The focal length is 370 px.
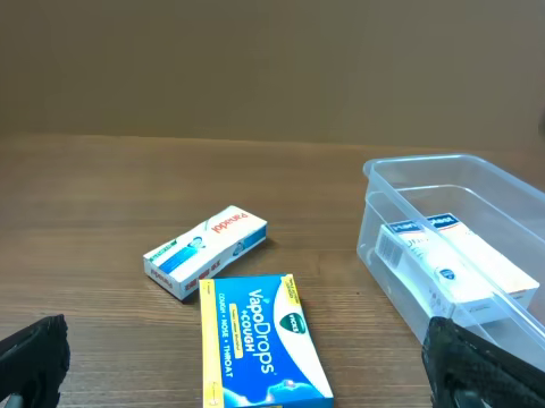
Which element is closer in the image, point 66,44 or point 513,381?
point 513,381

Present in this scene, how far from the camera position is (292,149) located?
1.978 feet

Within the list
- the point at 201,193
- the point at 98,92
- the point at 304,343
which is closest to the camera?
the point at 304,343

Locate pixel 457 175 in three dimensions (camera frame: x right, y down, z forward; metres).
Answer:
(0.174, -0.027, 0.360)

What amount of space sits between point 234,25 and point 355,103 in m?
0.223

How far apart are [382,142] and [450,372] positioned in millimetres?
590

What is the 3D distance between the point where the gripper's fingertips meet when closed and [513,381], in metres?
0.057

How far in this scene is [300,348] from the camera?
9.93 inches

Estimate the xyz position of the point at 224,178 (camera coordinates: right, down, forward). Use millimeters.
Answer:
(-67, -35, 506)

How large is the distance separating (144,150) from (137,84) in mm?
102

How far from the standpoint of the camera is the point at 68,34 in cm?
51.0

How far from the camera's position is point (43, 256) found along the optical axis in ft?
1.136

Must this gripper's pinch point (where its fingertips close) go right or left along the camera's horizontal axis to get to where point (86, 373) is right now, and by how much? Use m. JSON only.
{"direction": "left", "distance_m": 0.125}

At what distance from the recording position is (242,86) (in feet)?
1.868

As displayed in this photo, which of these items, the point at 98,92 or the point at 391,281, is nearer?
the point at 391,281

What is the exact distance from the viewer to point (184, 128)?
1.965ft

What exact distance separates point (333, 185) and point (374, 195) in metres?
0.182

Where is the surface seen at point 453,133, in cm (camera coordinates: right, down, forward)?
(30.3, -11.9, 63.9)

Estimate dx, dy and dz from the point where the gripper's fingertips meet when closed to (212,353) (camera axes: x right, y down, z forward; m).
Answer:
(-0.033, 0.066, 0.150)

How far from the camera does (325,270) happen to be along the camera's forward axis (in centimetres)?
36.7

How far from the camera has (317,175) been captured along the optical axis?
533 millimetres

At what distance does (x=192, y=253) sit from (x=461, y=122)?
0.521m

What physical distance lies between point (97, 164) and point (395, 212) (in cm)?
41.0

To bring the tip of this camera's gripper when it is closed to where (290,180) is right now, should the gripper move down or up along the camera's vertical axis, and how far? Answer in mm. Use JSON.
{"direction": "up", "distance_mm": 66}

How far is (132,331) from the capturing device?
0.937 feet

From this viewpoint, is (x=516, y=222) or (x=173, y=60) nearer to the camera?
(x=516, y=222)

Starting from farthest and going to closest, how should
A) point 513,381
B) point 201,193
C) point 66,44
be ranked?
point 66,44 → point 201,193 → point 513,381
